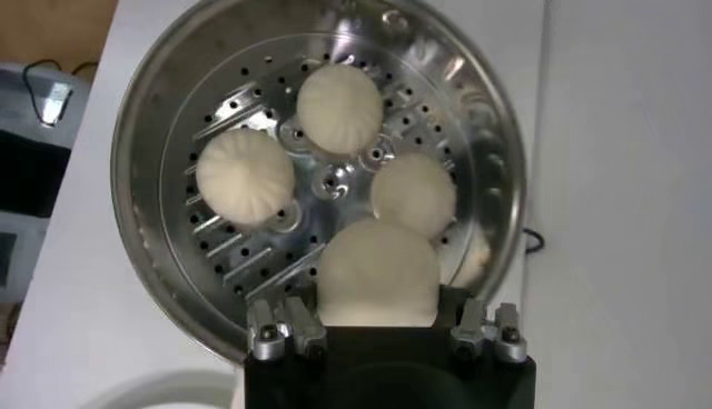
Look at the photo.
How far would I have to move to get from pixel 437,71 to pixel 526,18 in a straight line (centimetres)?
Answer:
It comes to 36.6 centimetres.
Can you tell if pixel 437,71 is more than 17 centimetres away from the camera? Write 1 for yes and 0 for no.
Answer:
1
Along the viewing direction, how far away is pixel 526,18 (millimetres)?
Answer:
Roughly 577 millimetres from the viewpoint.
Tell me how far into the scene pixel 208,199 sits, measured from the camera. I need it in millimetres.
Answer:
The camera is 280 millimetres from pixel 208,199.
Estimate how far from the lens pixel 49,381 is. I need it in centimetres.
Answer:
Pixel 49,381 sits about 38.9 centimetres away.
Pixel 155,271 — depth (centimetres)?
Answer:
The camera is 23.3 centimetres from pixel 155,271.
